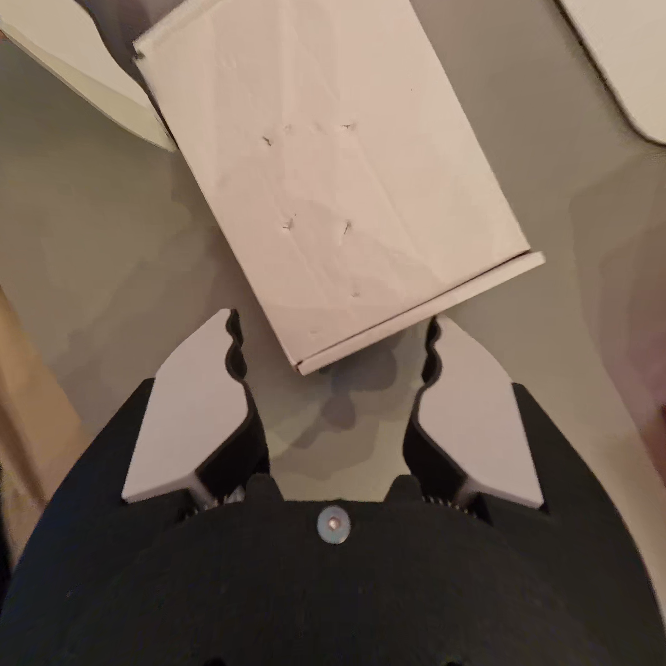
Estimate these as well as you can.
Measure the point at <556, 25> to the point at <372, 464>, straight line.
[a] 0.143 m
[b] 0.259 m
b

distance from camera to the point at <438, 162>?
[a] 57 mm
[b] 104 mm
b

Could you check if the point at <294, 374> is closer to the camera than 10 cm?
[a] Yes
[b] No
b

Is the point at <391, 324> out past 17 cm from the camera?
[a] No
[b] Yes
a

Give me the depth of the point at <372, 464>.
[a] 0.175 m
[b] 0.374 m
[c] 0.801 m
a

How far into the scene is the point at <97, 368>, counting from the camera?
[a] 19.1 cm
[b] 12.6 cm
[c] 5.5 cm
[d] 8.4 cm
a

